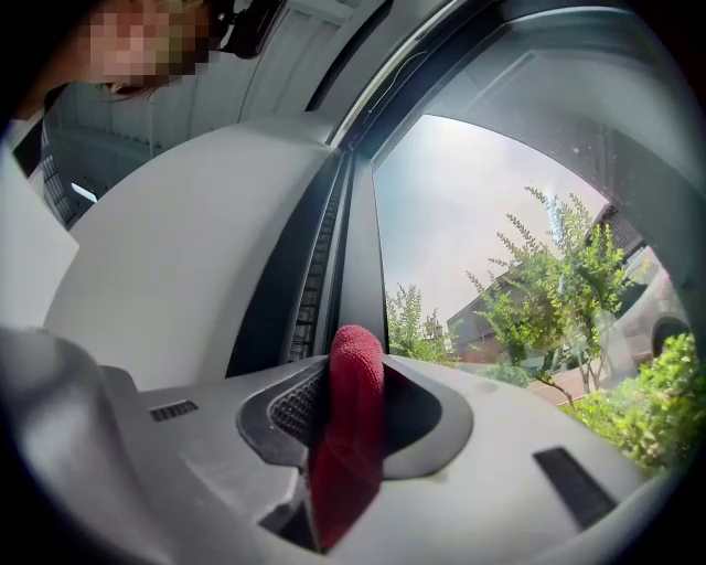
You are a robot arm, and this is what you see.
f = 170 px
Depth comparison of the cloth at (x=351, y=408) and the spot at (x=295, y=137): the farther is the spot at (x=295, y=137).
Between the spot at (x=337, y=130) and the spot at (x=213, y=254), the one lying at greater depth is the spot at (x=337, y=130).
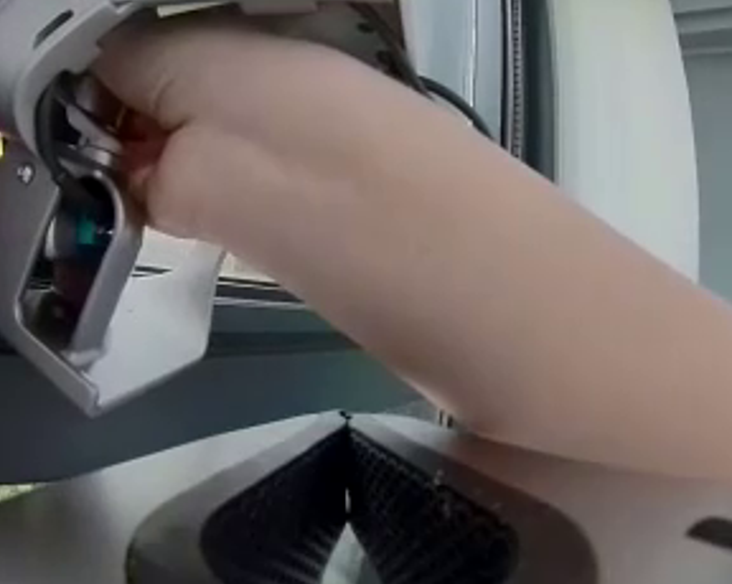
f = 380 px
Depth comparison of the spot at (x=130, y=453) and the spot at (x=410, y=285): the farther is the spot at (x=130, y=453).
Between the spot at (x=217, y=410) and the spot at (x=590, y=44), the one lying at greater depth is the spot at (x=590, y=44).
